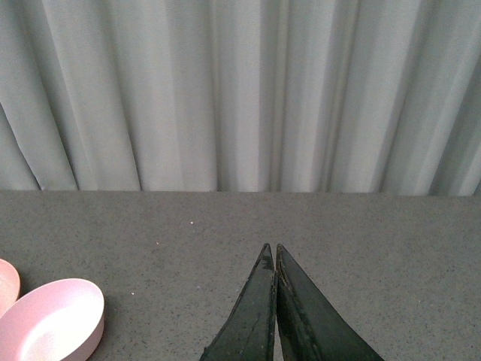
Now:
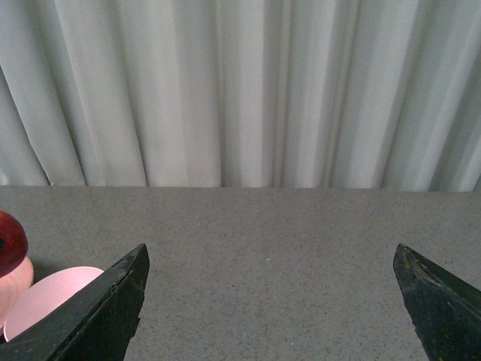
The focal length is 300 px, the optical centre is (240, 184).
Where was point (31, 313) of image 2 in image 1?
[15, 329]
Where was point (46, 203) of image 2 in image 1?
[35, 208]
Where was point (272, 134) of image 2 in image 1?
[269, 137]
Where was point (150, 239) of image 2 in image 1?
[143, 247]
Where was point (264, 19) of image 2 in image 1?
[261, 19]
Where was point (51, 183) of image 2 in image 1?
[41, 188]
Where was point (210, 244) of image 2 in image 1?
[205, 251]
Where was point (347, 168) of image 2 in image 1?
[346, 172]
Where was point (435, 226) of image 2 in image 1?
[436, 232]
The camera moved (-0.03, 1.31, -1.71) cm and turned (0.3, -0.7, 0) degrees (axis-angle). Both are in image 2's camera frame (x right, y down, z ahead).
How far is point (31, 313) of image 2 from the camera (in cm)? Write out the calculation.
Match in image 1: (15, 329)
Lens distortion: small
With the camera's turn undone = (15, 329) rotated by (-0.3, 0.7, 0) degrees = (20, 330)
Parallax in y = 330 - 313 = 17 px
Pixels from centre = 330 - 184 = 146 px
Depth = (focal length * move down - pixels from centre * move ahead) / parallax = (300 * 1.31 - 146 * (-1.71)) / 17 = (393 - (-249.66)) / 17 = 642.66 / 17 = 37.8 cm
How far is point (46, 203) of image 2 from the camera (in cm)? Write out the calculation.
Match in image 1: (35, 208)
Lens distortion: small
With the camera's turn undone = (35, 208) rotated by (-0.3, 0.7, 0) degrees = (40, 209)
Parallax in x = 40 - 46 = -6 px, too small to triangulate
Estimated depth ~ 64.1 cm
